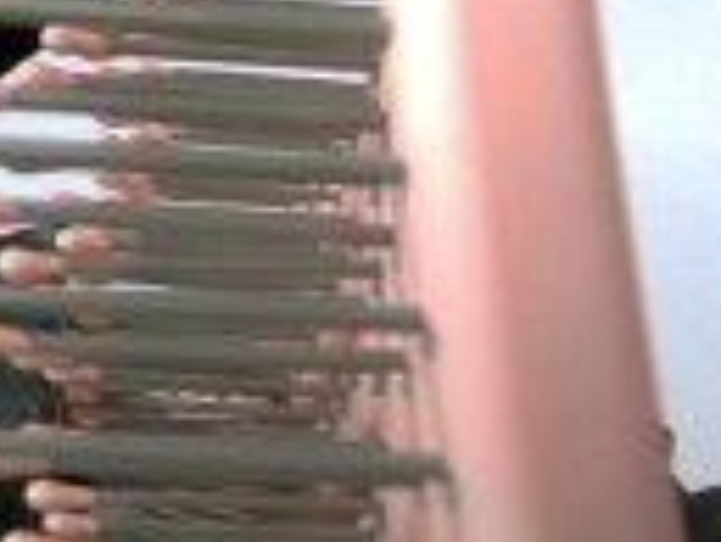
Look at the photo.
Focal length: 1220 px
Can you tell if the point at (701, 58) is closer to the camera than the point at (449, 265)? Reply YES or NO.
NO.
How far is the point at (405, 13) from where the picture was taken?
6.3 centimetres.
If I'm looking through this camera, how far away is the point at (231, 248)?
7.7 centimetres.
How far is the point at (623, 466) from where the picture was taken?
5.9 centimetres.
